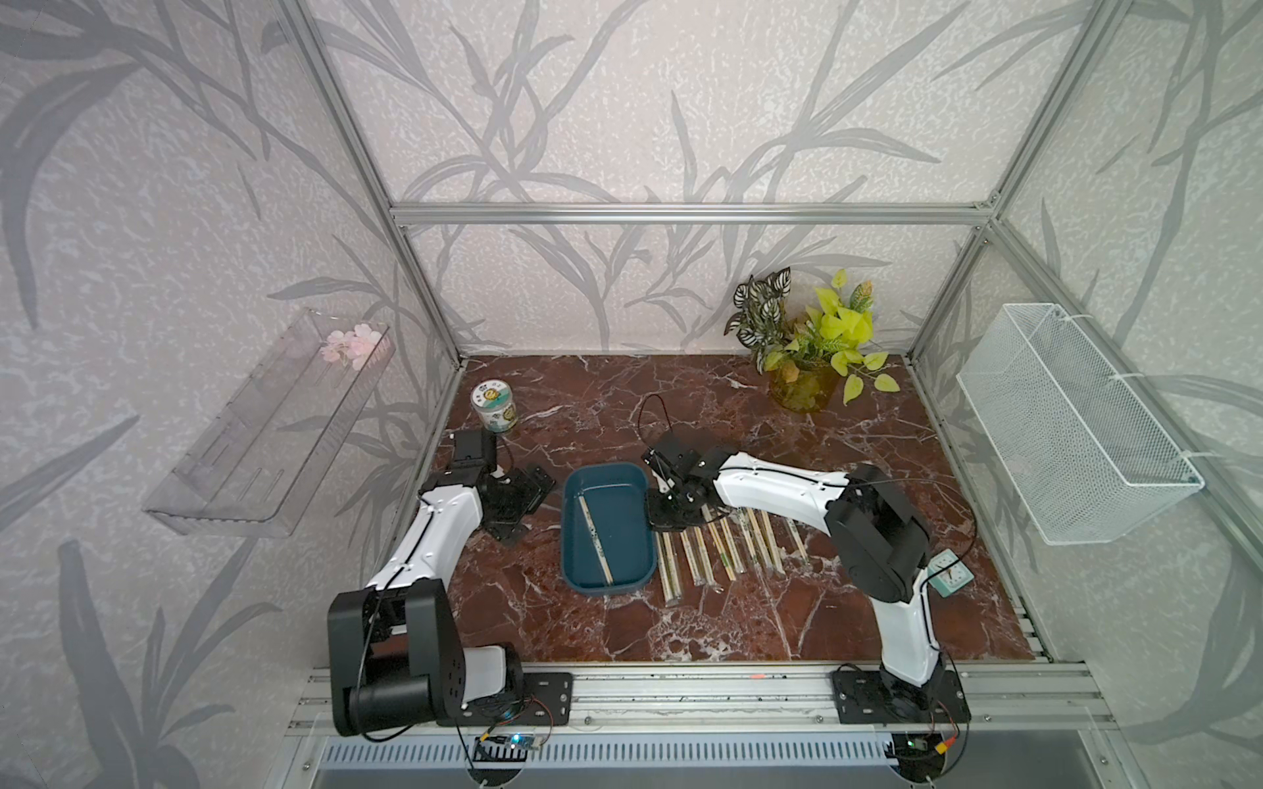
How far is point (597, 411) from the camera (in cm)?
112.2
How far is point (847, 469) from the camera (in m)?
1.02
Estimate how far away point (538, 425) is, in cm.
109.0
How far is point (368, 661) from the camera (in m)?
0.44
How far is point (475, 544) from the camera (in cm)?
91.8
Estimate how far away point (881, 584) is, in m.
0.52
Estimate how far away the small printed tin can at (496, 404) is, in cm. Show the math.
Real size: about 12.2 cm
Edges: (484, 379), (509, 429)
Size in pixels = sqrt((509 - 484)^2 + (429 - 379)^2) = 56 px
Focal length: about 480 px
Distance = focal length * real size / size in pixels = 480 * 12.2 / 56 = 104.6 cm
